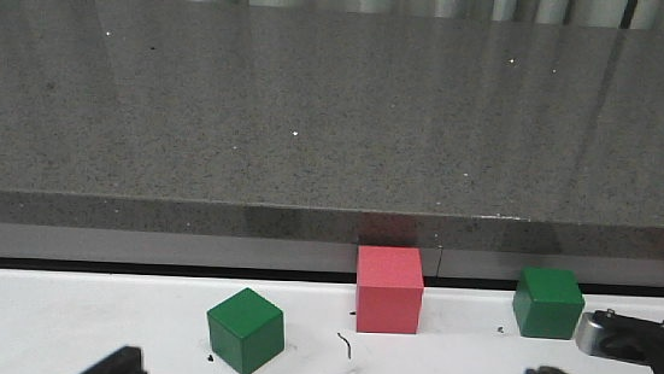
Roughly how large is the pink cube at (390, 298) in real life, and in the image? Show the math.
Physical span ≈ 8.1 cm
Endpoints: (390, 247), (390, 332)
Span in the image = 332 − 247 = 85 px
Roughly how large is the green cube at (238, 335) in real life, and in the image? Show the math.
Physical span ≈ 7.0 cm
Endpoints: (216, 352), (277, 307)
Span in the image = √((277 − 216)² + (352 − 307)²) = 76 px
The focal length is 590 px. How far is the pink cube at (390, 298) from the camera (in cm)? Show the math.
Depth = focal length × physical span / span in the image = 590 × 8.1 / 85 = 56.2 cm
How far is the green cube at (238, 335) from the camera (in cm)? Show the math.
Depth = focal length × physical span / span in the image = 590 × 7.0 / 76 = 54.3 cm
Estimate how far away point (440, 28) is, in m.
1.007
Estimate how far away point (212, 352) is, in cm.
54.2
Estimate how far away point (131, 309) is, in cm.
58.2
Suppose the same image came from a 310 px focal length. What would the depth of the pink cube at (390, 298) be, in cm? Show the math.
Depth = focal length × physical span / span in the image = 310 × 8.1 / 85 = 29.5 cm
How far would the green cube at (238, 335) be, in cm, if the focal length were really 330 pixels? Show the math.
Depth = focal length × physical span / span in the image = 330 × 7.0 / 76 = 30.4 cm
